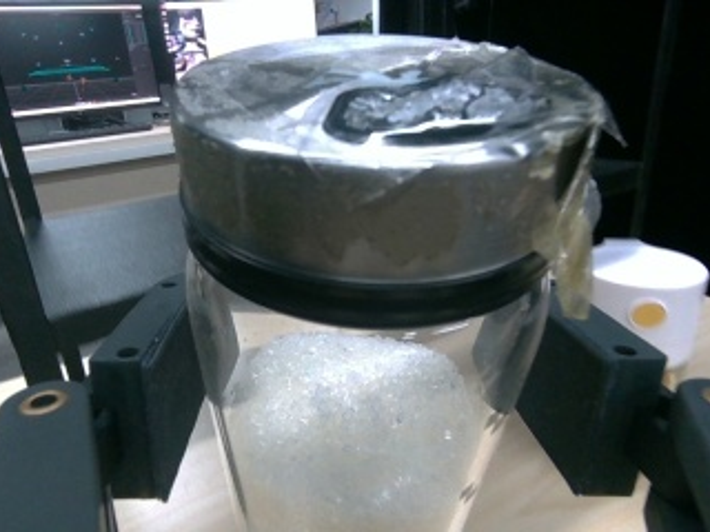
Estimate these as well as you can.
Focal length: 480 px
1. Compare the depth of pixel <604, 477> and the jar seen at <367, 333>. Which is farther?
pixel <604, 477>
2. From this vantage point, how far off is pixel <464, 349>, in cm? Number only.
6.6
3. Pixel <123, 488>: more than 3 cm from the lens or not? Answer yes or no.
Yes
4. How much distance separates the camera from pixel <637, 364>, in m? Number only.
0.075
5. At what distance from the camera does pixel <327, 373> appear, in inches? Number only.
2.5
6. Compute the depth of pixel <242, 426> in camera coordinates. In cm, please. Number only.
7.4
